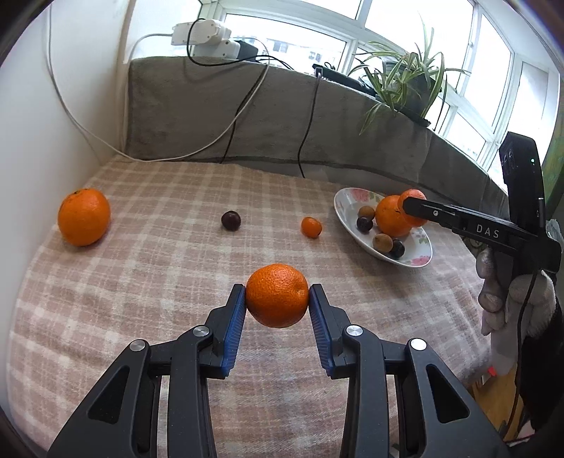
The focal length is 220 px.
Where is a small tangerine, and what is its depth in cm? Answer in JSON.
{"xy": [276, 300], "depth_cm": 10.4}
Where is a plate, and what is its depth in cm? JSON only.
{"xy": [347, 206], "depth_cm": 32.7}
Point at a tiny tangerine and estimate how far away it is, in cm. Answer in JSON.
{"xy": [311, 227], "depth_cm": 27.4}
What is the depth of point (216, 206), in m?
0.284
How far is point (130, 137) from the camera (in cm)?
32.0
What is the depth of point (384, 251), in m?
0.273
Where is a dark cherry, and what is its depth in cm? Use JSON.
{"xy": [231, 220], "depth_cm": 25.3}
